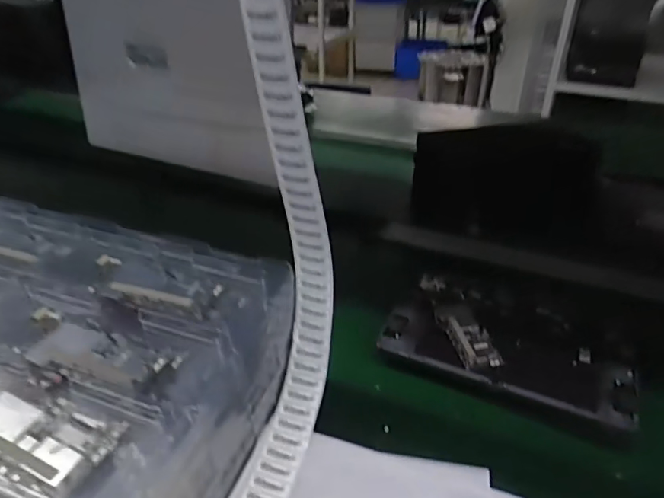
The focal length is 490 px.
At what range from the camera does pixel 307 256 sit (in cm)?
39.2

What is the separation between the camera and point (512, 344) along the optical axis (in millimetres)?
532

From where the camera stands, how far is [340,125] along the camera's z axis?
1613 mm

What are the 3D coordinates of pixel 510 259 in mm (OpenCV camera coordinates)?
(243, 14, 669)

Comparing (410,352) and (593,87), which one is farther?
(593,87)

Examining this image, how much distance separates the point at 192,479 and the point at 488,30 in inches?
90.33

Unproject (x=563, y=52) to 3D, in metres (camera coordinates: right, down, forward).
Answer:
(0.919, -0.780, 1.959)

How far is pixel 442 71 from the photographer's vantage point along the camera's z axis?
2.57 meters

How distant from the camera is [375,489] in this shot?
36.4 centimetres

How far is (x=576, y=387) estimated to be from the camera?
49.3cm

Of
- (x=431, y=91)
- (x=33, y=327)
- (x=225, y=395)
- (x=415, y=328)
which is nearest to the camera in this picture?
(x=225, y=395)

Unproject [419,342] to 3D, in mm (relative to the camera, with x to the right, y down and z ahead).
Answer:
(95, 101, 534)

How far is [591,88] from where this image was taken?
2.03 m

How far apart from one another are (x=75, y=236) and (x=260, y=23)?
280 mm

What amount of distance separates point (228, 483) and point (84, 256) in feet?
0.78

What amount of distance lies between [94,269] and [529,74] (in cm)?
243.7

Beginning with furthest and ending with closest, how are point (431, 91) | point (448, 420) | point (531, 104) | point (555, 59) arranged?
point (431, 91), point (531, 104), point (555, 59), point (448, 420)

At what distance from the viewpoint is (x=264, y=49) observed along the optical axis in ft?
0.98

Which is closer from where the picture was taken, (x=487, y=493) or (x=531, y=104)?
(x=487, y=493)

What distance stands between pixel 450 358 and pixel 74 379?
352 millimetres

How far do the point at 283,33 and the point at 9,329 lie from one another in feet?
0.96

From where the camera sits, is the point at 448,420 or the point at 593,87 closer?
the point at 448,420

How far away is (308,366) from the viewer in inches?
16.29
